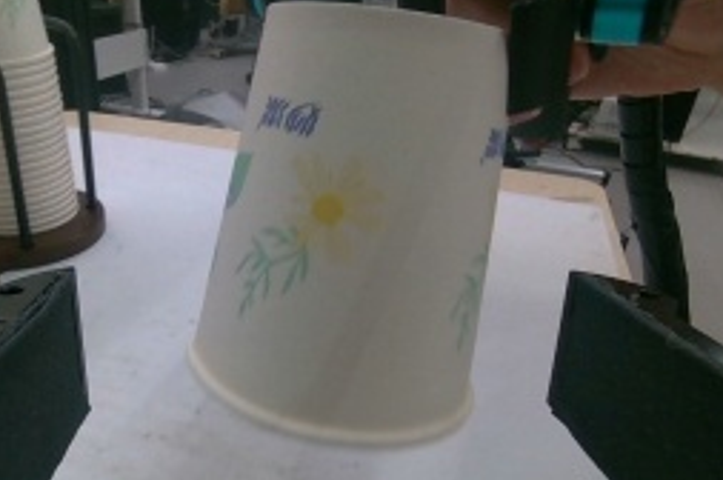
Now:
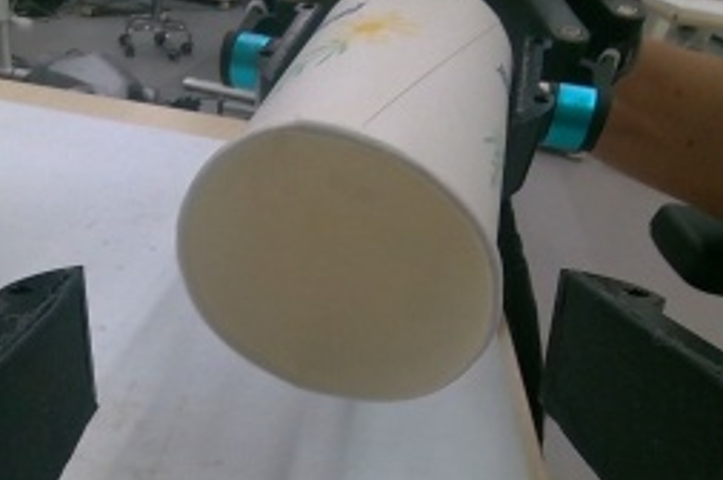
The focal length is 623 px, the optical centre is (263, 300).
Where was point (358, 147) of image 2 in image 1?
moved
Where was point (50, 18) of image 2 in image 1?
[183, 61]
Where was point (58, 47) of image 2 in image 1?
[190, 87]
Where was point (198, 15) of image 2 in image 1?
hidden
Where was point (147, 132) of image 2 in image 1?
hidden
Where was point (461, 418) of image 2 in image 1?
hidden
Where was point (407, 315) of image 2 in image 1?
moved
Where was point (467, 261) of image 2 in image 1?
moved
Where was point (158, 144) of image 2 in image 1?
hidden
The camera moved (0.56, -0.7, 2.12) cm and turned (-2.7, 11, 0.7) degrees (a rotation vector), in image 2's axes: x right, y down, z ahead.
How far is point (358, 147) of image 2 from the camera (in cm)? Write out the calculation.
Match in image 1: it moved, so can't triangulate
Estimated depth ≈ 9.5 cm
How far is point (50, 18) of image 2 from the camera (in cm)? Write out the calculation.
Match in image 1: (183, 61)
Lens distortion: small
Corrected for the turn = (183, 61) rotated by (2.7, -11, -0.7) degrees = (50, 17)
Shift in y = 17 − 18 = -1 px, too small to triangulate
Estimated depth ≈ 354.4 cm
